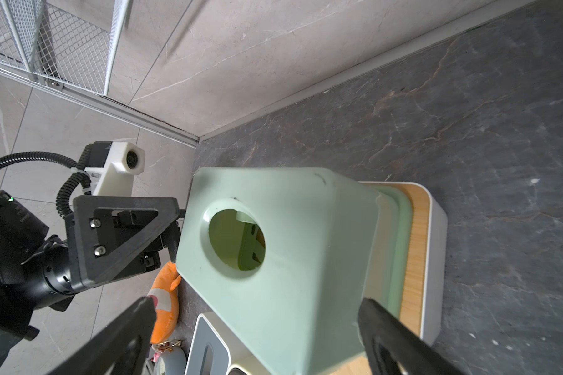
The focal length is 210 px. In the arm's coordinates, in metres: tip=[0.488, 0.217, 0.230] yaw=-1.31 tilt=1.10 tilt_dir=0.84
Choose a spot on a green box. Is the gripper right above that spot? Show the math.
Green box: at (295, 259)
Going straight down, the gripper lands at: (291, 304)
Error right in the image ~ 0.004 m
Error up in the image ~ 0.021 m
Image right, in the arm's axes = (cos(yaw), sin(yaw)) = (cos(-1.31), sin(-1.31)) = (0.258, -0.966)
Image up, in the arm's axes = (-sin(yaw), cos(yaw)) = (0.966, 0.258)
Move = error right * image right + error up * image up = 0.004 * (0.258, -0.966) + 0.021 * (0.966, 0.258) = (0.021, 0.002) m
Target = tip + move = (0.488, 0.217) + (0.021, 0.002) = (0.509, 0.219) m
Length of the move = sqrt(0.021**2 + 0.002**2) = 0.021 m
Lined up (within 0.02 m)? 0.021 >= 0.02, so no
